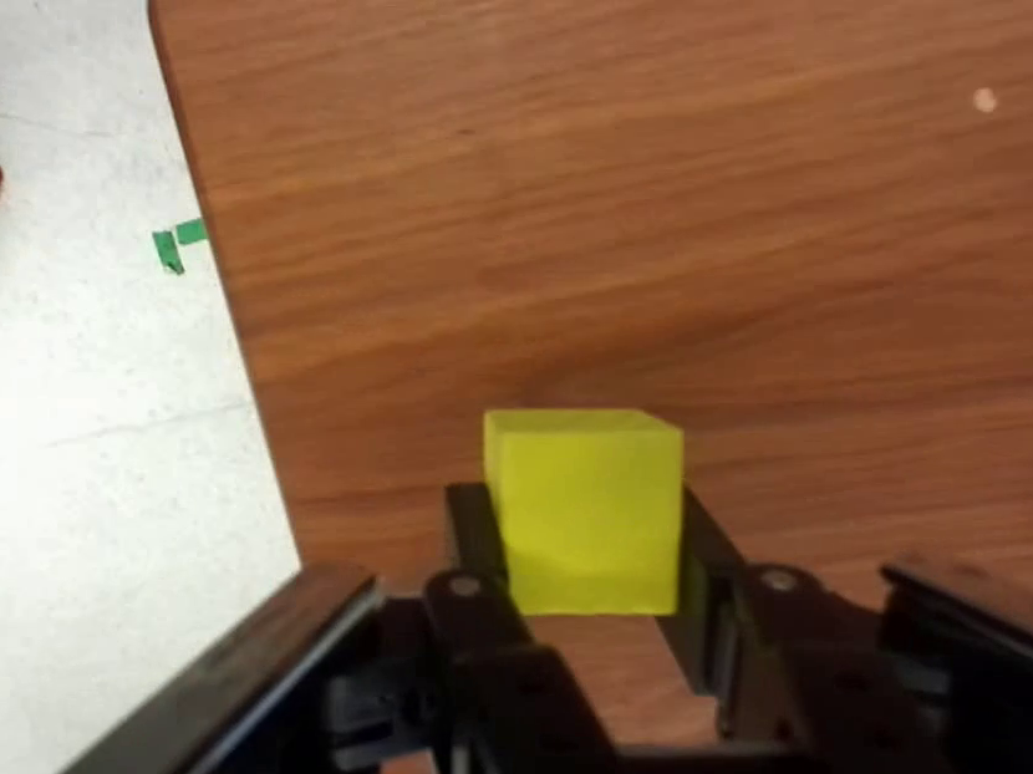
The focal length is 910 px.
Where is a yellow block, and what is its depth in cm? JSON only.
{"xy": [584, 464], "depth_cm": 15.1}
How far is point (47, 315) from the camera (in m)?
1.123
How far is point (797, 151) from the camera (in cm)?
22.8
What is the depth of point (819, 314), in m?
0.240
